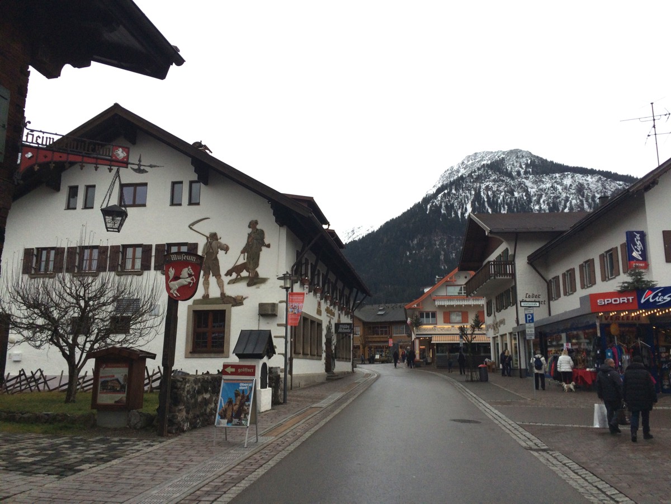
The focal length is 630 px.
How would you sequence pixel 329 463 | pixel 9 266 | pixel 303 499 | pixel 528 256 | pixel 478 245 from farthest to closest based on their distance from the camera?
pixel 478 245
pixel 528 256
pixel 9 266
pixel 329 463
pixel 303 499

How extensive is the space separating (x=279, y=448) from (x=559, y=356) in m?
18.6

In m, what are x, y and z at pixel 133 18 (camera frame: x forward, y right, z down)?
(6.80, -2.20, -2.54)

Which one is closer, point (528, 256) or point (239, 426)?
point (239, 426)

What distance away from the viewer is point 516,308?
1444 inches

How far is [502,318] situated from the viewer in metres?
42.2

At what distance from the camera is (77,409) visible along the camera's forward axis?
13.6 meters

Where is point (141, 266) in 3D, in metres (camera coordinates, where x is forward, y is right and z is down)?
(26.09, -8.08, 0.62)

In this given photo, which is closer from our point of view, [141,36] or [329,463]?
[141,36]

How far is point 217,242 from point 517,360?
71.2ft

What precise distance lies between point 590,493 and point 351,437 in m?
5.18

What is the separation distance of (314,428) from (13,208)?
20991mm

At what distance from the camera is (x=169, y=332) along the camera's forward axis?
41.1 ft

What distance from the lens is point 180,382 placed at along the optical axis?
1232 cm

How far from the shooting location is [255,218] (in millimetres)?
25469

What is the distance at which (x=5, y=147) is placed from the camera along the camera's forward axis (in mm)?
6316

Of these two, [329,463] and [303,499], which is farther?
[329,463]

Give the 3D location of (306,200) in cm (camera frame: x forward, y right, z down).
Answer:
(2830, -130, -231)

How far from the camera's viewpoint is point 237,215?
25.6 m

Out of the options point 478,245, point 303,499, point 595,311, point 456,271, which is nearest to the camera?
point 303,499

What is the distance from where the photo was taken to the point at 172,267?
40.4 ft

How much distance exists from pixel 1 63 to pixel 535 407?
1601cm

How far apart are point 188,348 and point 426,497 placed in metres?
19.0
